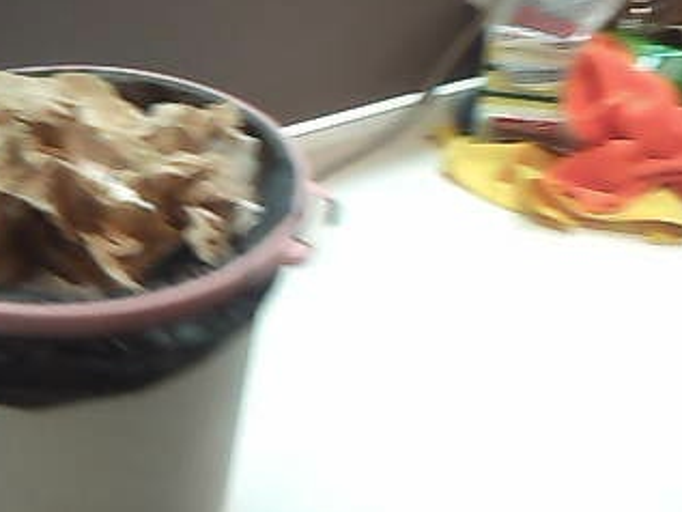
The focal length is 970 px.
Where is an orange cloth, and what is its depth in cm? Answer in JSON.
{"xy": [646, 143], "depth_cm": 99.7}
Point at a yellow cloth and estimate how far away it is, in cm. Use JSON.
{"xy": [502, 175], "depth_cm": 102.6}
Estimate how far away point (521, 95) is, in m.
1.04
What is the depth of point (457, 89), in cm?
119.0
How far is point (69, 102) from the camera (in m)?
0.56
